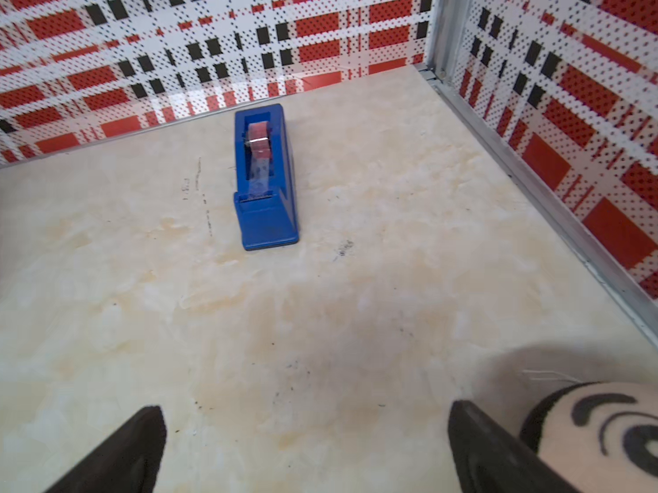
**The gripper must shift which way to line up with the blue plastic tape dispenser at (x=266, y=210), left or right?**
Left, as far as I can tell.

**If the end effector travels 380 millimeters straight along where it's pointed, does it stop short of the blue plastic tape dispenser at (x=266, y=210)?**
no

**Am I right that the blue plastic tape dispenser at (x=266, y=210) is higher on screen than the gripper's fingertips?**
Yes.

